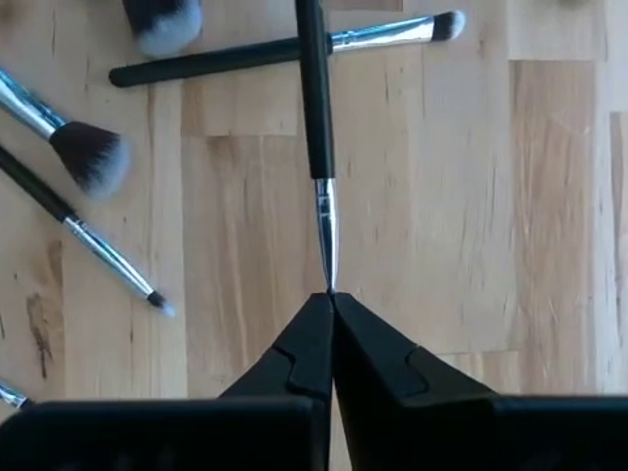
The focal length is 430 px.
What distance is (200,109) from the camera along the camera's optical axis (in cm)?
15.7

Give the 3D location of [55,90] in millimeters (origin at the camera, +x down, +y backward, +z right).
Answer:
(-53, -150, -94)

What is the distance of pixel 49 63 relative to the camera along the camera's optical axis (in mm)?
150

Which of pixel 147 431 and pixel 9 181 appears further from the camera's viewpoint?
pixel 9 181

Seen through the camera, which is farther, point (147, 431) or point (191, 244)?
point (191, 244)

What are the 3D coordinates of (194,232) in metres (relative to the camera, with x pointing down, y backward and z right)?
(-0.001, -0.156, -0.045)

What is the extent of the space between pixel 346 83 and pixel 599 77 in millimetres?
107

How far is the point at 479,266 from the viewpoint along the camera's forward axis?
0.170 m

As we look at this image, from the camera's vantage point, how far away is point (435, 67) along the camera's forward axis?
6.68 inches

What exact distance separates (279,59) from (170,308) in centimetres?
10.1

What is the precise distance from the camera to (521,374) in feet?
0.563

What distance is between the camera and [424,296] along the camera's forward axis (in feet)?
0.548

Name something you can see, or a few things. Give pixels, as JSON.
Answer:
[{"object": "pale ferrule", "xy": [329, 259]}]

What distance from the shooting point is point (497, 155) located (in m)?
0.172

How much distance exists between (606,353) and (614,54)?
0.124 m

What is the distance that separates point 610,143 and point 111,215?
20.1 centimetres

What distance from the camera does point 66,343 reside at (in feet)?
0.487
